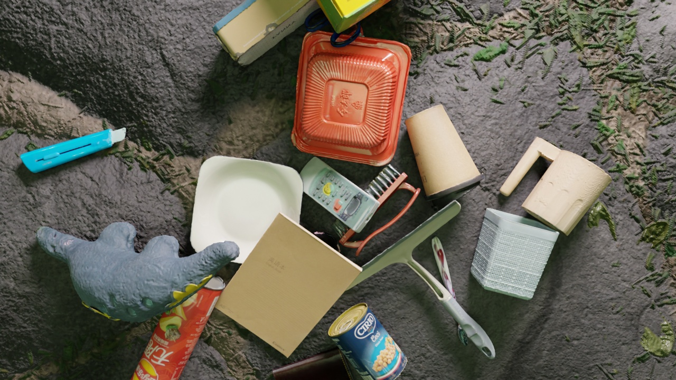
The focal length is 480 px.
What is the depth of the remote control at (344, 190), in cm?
72.6
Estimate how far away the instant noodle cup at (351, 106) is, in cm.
70.5
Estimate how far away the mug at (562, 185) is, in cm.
73.7
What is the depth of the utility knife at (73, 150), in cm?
74.9
